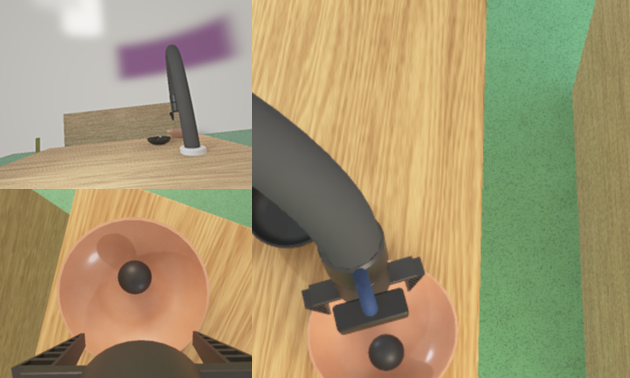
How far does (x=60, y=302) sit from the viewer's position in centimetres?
19.4

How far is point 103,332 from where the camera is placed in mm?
222

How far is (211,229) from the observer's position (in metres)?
0.210

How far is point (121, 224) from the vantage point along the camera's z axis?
7.15 inches

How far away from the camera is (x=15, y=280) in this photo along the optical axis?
557 millimetres

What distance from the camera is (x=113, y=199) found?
21.4 centimetres

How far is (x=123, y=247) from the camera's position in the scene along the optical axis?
0.688 feet

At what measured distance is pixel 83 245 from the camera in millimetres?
189

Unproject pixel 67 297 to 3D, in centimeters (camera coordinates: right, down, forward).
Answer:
(-7.2, 1.8, 20.2)

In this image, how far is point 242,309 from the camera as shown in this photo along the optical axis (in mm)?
221
